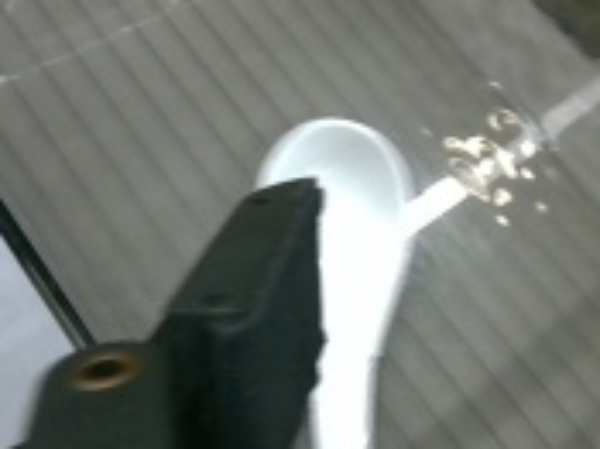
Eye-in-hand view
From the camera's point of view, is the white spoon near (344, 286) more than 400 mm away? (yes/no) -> no
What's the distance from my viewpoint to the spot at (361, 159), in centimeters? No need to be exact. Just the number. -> 21
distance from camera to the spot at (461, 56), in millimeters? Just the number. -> 255
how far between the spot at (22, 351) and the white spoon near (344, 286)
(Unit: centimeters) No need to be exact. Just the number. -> 9
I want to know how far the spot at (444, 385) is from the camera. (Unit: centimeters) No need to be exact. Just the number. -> 21
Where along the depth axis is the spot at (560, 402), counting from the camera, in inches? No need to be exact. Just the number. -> 8
